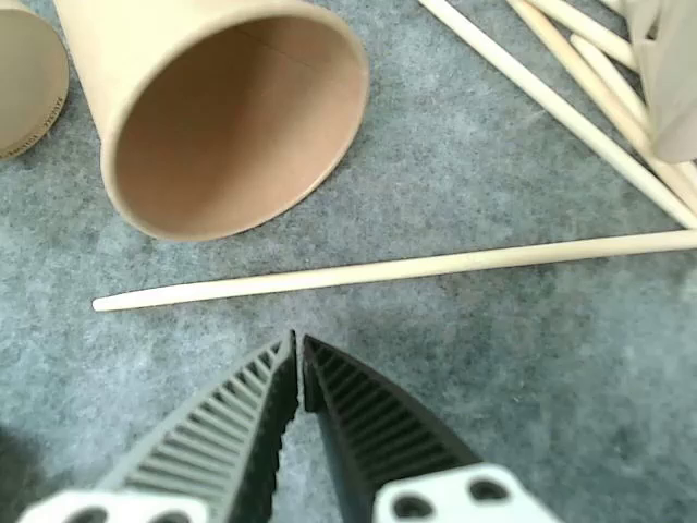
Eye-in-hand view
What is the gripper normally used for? It is used for grasping and holding objects.
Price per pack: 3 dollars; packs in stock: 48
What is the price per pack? 3 dollars
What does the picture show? A black-fingered gripper is over a grey surface with several thin pale sticks and open-ended tan, round containers or tubes.
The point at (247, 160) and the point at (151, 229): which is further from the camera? point at (247, 160)
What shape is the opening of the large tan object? Round, like an oval
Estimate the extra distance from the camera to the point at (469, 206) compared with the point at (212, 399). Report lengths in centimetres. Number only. 6.1
